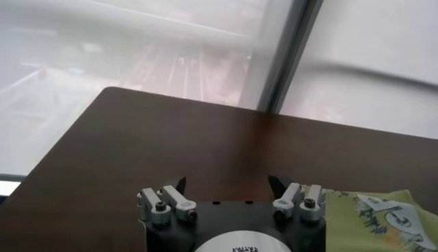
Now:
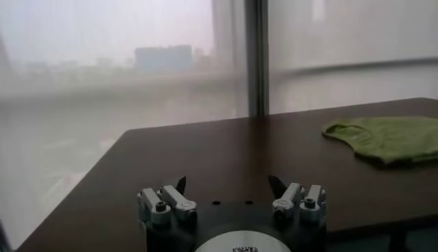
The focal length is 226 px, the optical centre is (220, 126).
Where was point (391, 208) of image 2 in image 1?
out of view
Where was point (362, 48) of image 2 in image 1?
[414, 62]
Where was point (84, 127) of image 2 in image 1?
[51, 58]
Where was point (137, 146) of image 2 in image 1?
[112, 128]
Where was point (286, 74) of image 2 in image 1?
[318, 65]
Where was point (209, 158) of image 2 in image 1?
[205, 185]
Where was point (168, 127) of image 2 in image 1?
[160, 99]
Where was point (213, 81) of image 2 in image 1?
[230, 48]
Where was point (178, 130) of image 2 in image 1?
[172, 110]
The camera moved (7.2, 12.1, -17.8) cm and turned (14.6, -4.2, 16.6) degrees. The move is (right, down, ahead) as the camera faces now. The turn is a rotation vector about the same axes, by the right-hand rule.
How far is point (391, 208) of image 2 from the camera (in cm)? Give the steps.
In image 1: out of view, so can't triangulate
Estimated depth ≈ 32.2 cm
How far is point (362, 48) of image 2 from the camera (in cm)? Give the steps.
In image 1: (414, 62)
Lens distortion: small
Corrected for the turn = (414, 62) rotated by (-14.6, 4.2, -16.6) degrees = (411, 64)
Shift in x = 411 - 362 = 49 px
Pixels from centre = 411 - 220 = 191 px
Depth = (focal length * move right - pixels from centre * move ahead) / shift = (226 * 7.2 - 191 * (-17.8)) / 49 = (1627.2 - (-3399.8)) / 49 = 5027 / 49 = 102.6 cm
